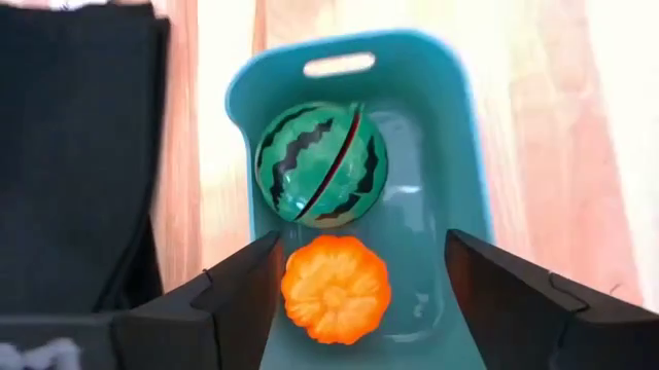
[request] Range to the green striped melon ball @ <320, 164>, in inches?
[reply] The camera is 5.2 inches from the green striped melon ball @ <320, 164>.
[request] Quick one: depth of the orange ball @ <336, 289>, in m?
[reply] Looks like 0.139 meters.
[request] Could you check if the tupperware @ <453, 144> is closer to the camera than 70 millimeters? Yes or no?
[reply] No
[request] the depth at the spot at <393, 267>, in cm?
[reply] It's roughly 17.7 centimeters from the lens.
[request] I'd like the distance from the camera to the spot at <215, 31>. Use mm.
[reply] It's 211 millimeters away.
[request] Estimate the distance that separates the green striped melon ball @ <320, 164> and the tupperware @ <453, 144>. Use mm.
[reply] Just about 62 millimeters.
